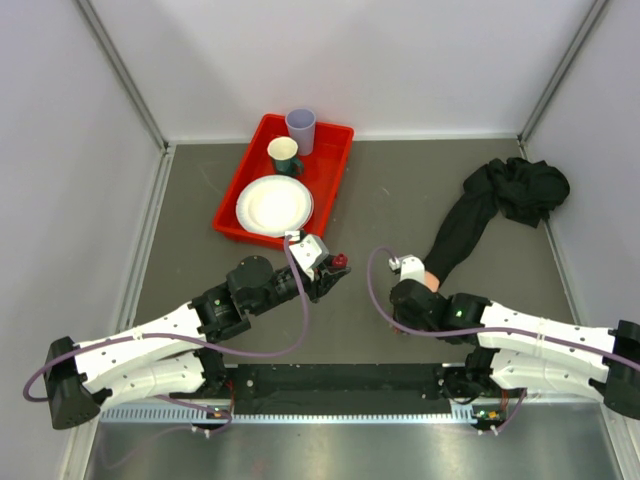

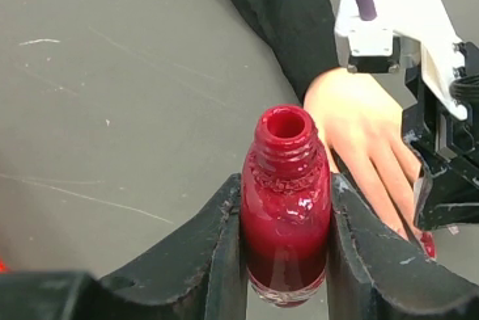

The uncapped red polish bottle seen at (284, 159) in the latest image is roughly 19mm across.
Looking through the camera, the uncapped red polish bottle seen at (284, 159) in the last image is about 96mm away.
